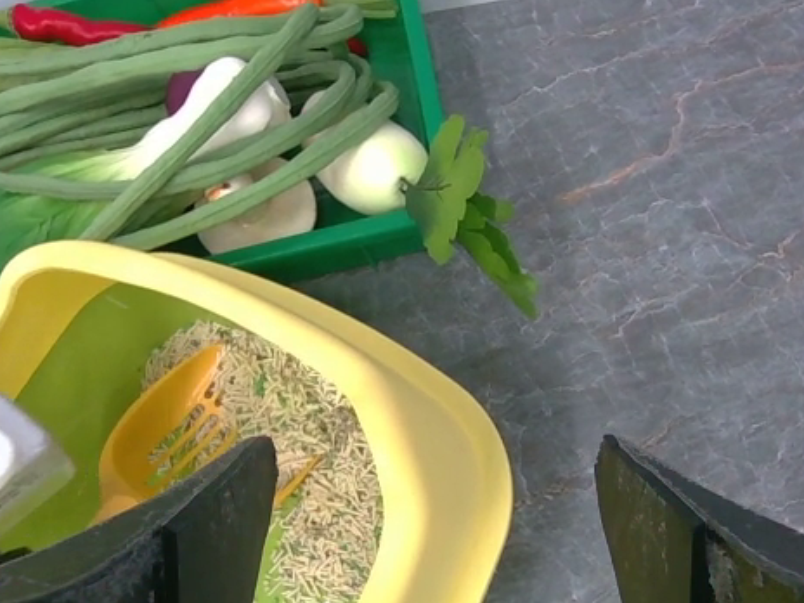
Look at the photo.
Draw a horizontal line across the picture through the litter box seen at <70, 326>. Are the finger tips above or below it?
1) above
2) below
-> 2) below
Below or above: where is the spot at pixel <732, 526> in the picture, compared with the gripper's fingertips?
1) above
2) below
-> 2) below
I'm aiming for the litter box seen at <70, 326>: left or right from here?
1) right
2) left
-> 2) left
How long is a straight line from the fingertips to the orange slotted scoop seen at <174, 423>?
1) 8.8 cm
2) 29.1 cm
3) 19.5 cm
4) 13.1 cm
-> 2) 29.1 cm
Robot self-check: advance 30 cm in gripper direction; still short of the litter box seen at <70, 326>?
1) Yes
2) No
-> 2) No
